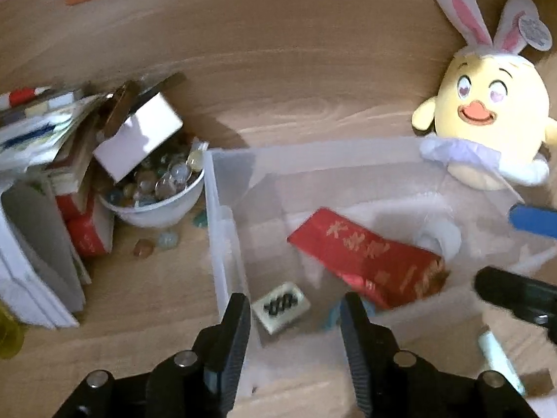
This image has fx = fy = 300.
- Can you estimate how wide the small eraser located at (284, 303) actually is?
a. 10.5 centimetres
b. 3.5 centimetres
c. 6.1 centimetres
- b
- Which of the two, the yellow chick plush located at (492, 98) or the small eraser located at (284, 303), is further from the camera?
a. the yellow chick plush
b. the small eraser
- a
- How far are the small eraser located at (284, 303) and the red packet located at (390, 272) from each other?
a. 17.0 centimetres
b. 8.2 centimetres
c. 73.5 centimetres
d. 35.4 centimetres
- b
